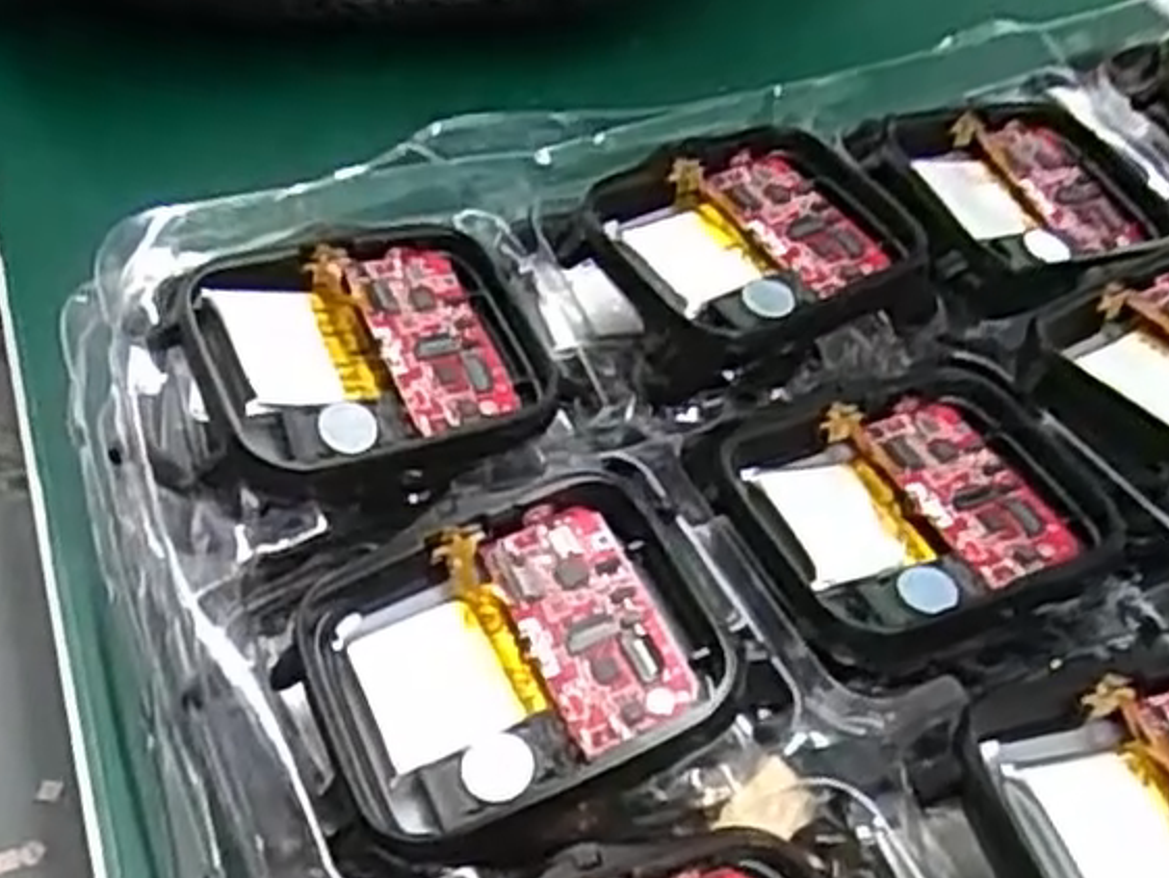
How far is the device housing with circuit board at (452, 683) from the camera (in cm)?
14.4
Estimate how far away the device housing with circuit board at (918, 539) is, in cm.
16.4
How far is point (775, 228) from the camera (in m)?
0.189
